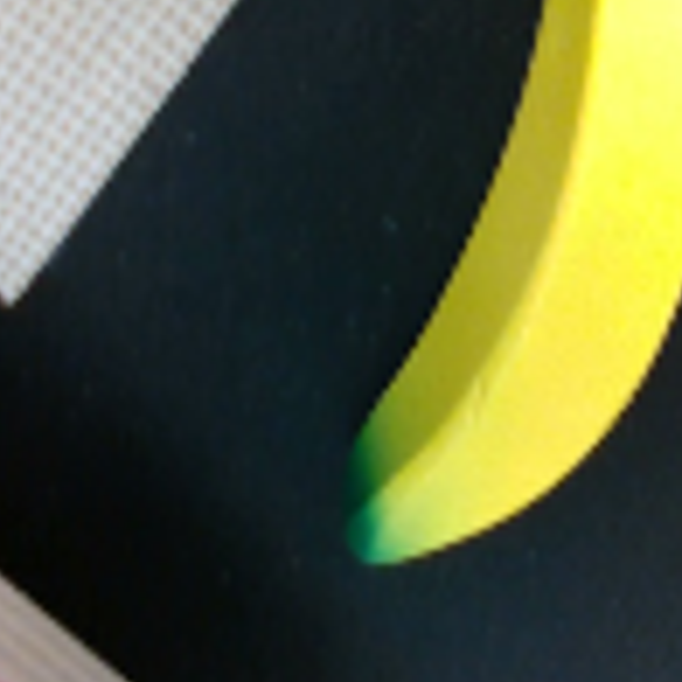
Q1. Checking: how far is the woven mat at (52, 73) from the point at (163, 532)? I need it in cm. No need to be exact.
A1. Looks like 6 centimeters.

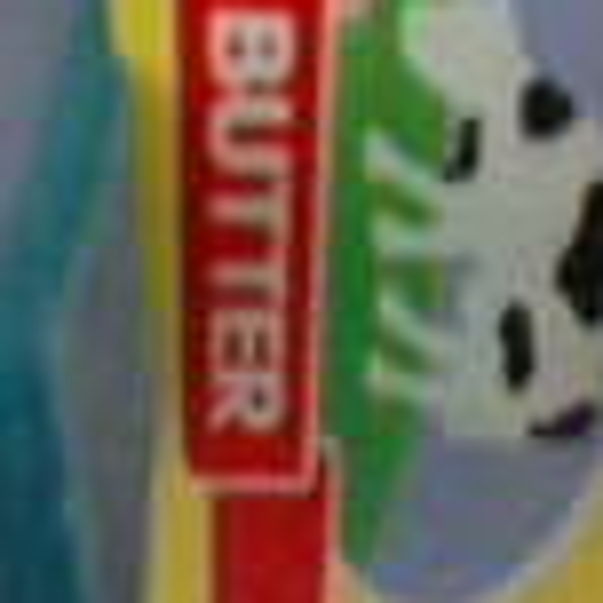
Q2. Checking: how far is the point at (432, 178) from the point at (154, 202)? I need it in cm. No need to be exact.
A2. Looks like 2 centimeters.

